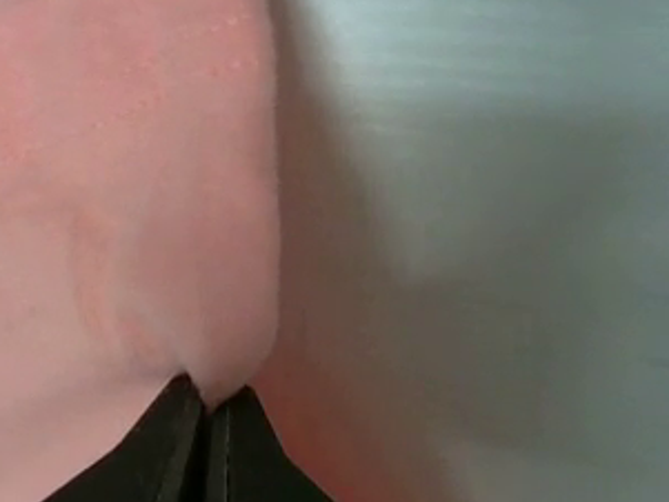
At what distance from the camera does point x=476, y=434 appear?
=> The depth is 0.175m.
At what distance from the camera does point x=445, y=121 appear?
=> The depth is 0.148m.
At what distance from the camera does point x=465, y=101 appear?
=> The depth is 0.146m.
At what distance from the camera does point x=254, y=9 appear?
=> The depth is 0.141m.
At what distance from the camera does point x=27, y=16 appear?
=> The depth is 0.154m.
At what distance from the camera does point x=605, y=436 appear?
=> The depth is 0.170m.
